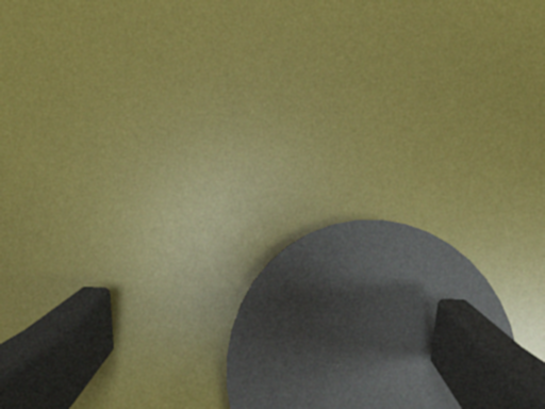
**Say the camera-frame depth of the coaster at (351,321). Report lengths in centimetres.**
11.7 centimetres

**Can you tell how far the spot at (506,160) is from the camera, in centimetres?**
13.0 centimetres

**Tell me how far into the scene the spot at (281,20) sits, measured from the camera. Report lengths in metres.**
0.132 metres

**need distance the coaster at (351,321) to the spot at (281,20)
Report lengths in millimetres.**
102 millimetres

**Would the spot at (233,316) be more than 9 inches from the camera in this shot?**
No

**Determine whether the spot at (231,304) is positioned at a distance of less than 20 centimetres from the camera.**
Yes

